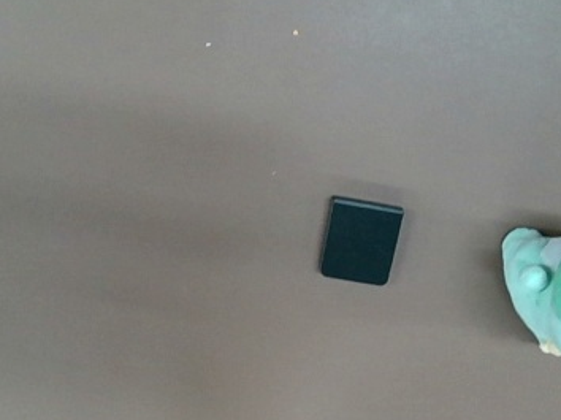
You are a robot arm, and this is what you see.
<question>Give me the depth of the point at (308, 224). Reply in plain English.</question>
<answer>It's about 63.8 centimetres away.</answer>
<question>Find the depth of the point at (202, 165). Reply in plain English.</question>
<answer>Roughly 62.9 centimetres from the viewpoint.</answer>
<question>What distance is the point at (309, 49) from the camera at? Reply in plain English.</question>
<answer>The camera is 59.5 centimetres from the point at (309, 49).</answer>
